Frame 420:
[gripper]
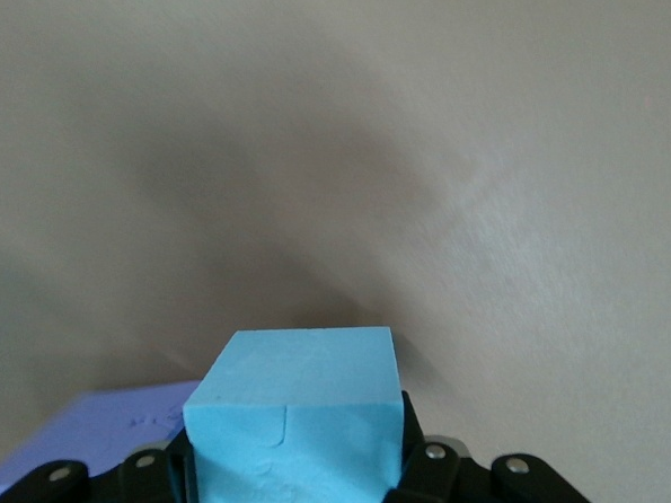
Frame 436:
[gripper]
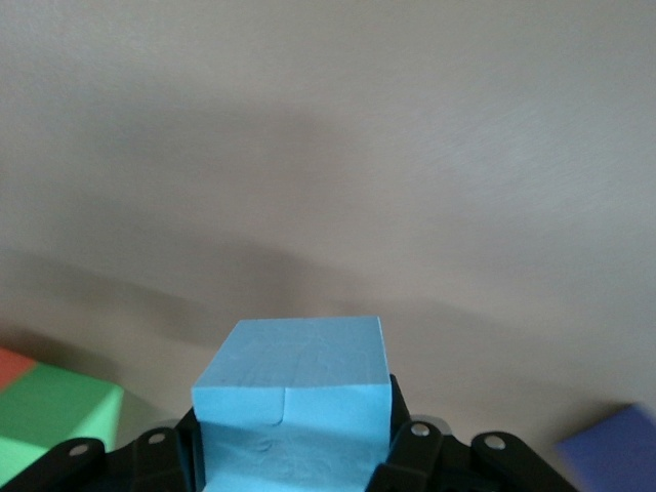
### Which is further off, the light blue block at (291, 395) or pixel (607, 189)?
Pixel (607, 189)

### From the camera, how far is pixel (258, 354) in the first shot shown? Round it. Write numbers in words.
Fifteen centimetres

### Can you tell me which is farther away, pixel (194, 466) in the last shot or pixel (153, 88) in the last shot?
Pixel (153, 88) in the last shot

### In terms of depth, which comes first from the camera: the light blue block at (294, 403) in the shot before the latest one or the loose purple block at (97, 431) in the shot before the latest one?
The light blue block

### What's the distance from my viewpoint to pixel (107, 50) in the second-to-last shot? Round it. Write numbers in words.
Seventeen centimetres

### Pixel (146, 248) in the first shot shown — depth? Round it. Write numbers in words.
Eighteen centimetres

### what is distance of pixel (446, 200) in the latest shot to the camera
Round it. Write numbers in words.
Twenty-three centimetres

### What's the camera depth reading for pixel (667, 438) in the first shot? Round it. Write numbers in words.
Eighteen centimetres

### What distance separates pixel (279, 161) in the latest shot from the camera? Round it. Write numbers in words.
Twenty-three centimetres

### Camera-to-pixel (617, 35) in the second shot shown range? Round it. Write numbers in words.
Twenty centimetres

